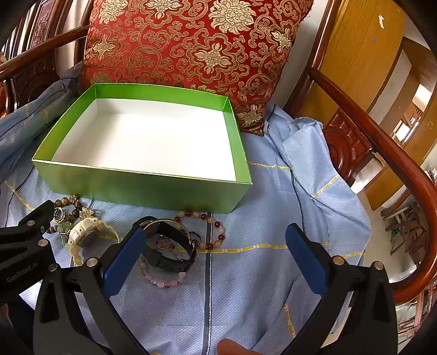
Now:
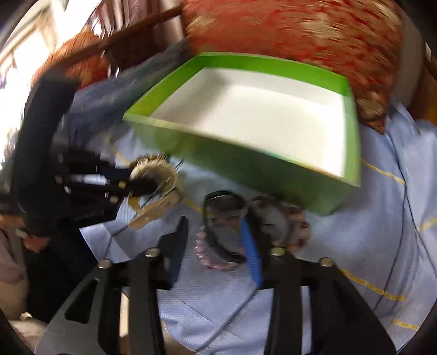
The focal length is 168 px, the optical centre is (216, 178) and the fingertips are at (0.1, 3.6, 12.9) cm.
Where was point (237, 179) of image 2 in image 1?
[147, 204]
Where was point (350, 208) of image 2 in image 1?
[248, 200]
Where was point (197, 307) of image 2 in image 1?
[174, 322]
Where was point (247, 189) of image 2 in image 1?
[160, 211]
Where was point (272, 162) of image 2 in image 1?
[173, 181]
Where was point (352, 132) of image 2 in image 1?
[236, 141]
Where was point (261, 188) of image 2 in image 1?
[171, 206]
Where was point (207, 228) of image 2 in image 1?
[145, 256]
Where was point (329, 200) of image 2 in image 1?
[230, 200]
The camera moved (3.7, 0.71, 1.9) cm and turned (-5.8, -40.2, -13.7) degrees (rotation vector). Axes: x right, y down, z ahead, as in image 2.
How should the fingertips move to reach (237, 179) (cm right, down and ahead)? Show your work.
Match in image 1: (147, 204)
Lens distortion: too large to triangulate
Estimated depth ≈ 18.7 cm
Right of the camera = (x - centre x) * depth / focal length = (237 - 216) * 18.7 / 168 = 2.3 cm
Down from the camera = (y - centre y) * depth / focal length = (179 - 178) * 18.7 / 168 = 0.1 cm
From the fingertips = (right, down, depth) - fingertips = (2.3, 0.1, 18.7) - (0.1, 3.6, 12.9) = (2.2, -3.5, 5.8) cm
Between the fingers? no
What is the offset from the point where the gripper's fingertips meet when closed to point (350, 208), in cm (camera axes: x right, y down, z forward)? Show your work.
Match in image 1: (248, 200)
Lens distortion: too large to triangulate
Estimated depth ≈ 14.7 cm
Right of the camera ≈ 15.6 cm
Down from the camera ≈ 3.6 cm
From the fingertips = (right, down, depth) - fingertips = (15.6, 3.6, 14.7) - (0.1, 3.6, 12.9) = (15.5, 0.0, 1.8) cm
Between the fingers? no
